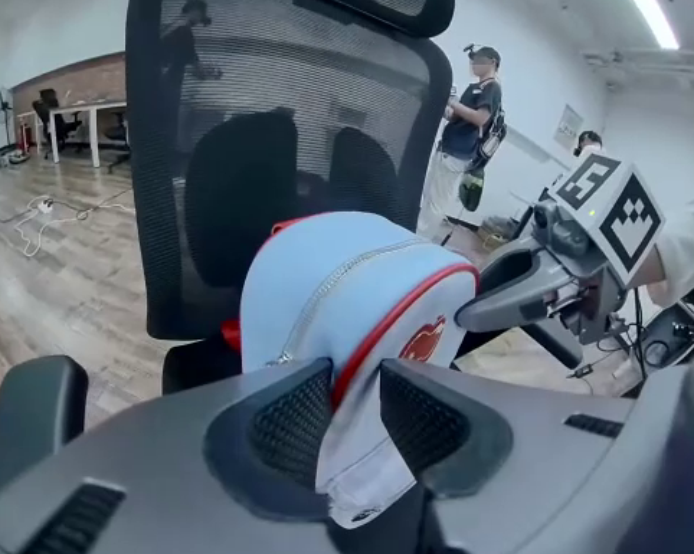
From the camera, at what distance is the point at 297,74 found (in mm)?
208

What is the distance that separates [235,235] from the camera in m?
0.266

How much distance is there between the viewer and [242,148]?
0.223 m

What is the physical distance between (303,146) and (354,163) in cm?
8.6

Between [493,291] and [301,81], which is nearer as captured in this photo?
[493,291]

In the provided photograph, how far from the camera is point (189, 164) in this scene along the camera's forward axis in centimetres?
19.8

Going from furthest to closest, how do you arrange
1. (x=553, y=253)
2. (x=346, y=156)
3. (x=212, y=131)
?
1. (x=346, y=156)
2. (x=212, y=131)
3. (x=553, y=253)

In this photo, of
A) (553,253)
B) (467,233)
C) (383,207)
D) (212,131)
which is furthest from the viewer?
(467,233)

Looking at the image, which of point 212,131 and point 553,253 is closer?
point 553,253

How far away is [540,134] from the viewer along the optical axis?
6.130 feet

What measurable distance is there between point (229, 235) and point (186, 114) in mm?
154

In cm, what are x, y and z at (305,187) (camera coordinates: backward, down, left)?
(-28.8, -12.5, 5.9)

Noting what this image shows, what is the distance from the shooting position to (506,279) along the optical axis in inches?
7.73

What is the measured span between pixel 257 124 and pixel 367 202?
205mm

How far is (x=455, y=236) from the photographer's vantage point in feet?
7.956

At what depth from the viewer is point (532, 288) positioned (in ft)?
0.447

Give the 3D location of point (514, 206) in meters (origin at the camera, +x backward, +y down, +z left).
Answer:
(-2.583, -1.000, -2.490)

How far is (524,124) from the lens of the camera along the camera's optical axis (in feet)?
5.993

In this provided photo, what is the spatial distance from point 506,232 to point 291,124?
10.048 feet

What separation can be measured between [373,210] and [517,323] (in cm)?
27.9

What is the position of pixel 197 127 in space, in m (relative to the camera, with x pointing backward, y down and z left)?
(-0.184, -0.162, 0.171)

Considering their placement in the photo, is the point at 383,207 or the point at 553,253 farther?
the point at 383,207

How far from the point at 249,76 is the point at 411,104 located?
260 millimetres
